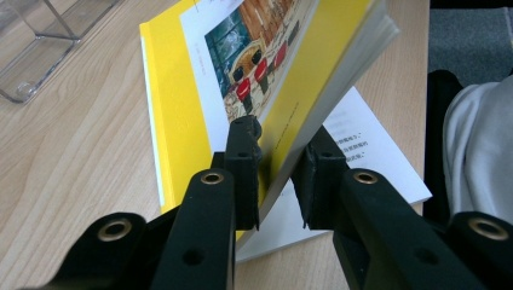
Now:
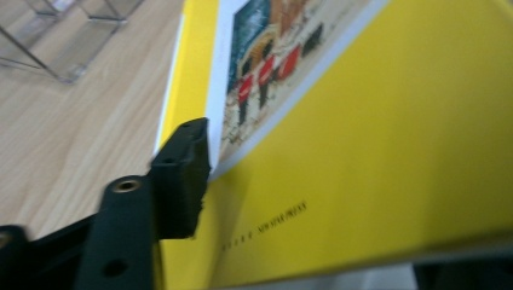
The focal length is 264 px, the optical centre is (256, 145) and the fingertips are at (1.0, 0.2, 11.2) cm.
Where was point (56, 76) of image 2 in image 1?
[3, 94]
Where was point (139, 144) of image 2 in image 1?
[112, 160]
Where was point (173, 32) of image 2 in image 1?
[135, 52]
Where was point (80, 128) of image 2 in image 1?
[40, 148]
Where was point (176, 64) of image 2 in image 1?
[149, 83]
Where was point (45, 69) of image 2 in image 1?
out of view
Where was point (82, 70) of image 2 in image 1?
[34, 89]
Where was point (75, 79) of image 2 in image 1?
[26, 98]
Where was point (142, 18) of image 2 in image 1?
[98, 38]
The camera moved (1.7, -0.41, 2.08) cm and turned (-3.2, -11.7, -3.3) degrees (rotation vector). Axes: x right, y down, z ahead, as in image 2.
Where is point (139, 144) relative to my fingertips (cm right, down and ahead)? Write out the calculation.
Match in image 1: (112, 160)
Lens distortion: small
Without the rotation = (112, 160) rotated by (3.2, 11.7, 3.3) degrees = (176, 138)
Parallax in x = 176 - 139 = 37 px
Pixels from centre = 176 - 256 = -80 px
Depth = (focal length * move right - pixels from centre * move ahead) / parallax = (264 * 1.7 - (-80) * 2.08) / 37 = (448.8 - (-166.4)) / 37 = 615.2 / 37 = 16.6 cm
Right of the camera = (x - centre x) * depth / focal length = (139 - 256) * 16.6 / 264 = -7.4 cm
Down from the camera = (y - centre y) * depth / focal length = (144 - 145) * 16.6 / 264 = -0.1 cm
Offset = (right, down, depth) - fingertips = (-7.4, -0.1, 16.6) - (1.0, 0.2, 11.2) = (-8.4, -0.3, 5.4) cm
Is that point where the fingertips would close? no
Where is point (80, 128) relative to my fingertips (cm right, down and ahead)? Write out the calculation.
Match in image 1: (40, 148)
Lens distortion: small
Without the rotation = (40, 148) rotated by (3.2, 11.7, 3.3) degrees = (118, 124)
Parallax in x = 118 - 80 = 38 px
Pixels from centre = 118 - 256 = -138 px
Depth = (focal length * move right - pixels from centre * move ahead) / parallax = (264 * 1.7 - (-138) * 2.08) / 38 = (448.8 - (-287.04)) / 38 = 735.84 / 38 = 19.4 cm
Right of the camera ≈ -13.1 cm
Down from the camera ≈ -1.2 cm
Offset = (right, down, depth) - fingertips = (-13.1, -1.2, 19.4) - (1.0, 0.2, 11.2) = (-14.1, -1.4, 8.2) cm
Is that point where the fingertips would close? no
